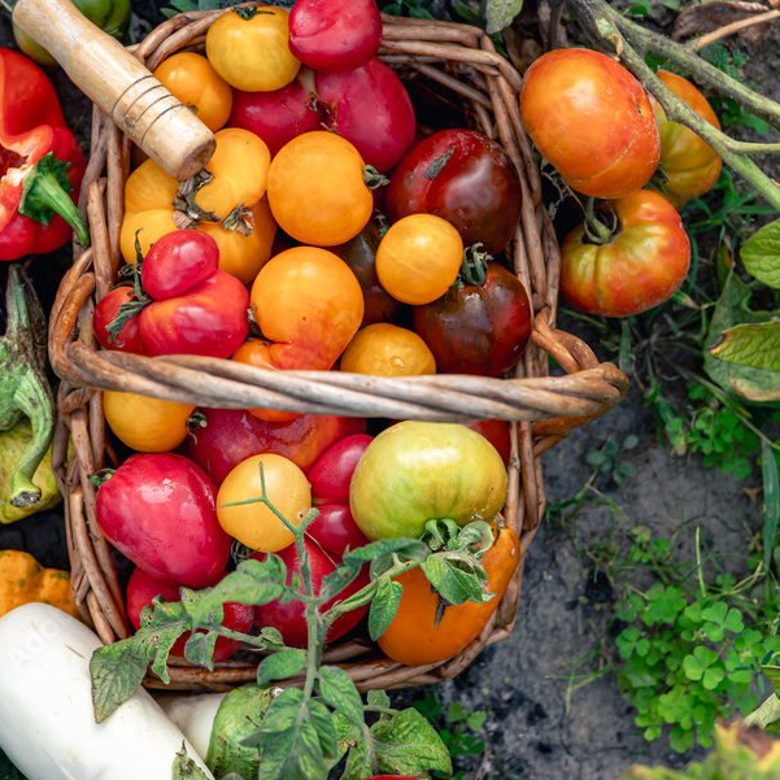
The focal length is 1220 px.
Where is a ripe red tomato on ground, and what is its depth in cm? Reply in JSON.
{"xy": [591, 121], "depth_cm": 58.2}
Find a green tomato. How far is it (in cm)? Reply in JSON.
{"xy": [426, 479], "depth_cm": 54.2}
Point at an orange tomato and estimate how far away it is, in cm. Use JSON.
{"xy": [454, 621], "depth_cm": 57.4}
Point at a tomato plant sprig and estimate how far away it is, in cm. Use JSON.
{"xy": [321, 689], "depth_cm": 48.6}
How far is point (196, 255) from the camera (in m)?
0.552
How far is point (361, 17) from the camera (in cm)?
60.0
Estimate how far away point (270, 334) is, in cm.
58.0
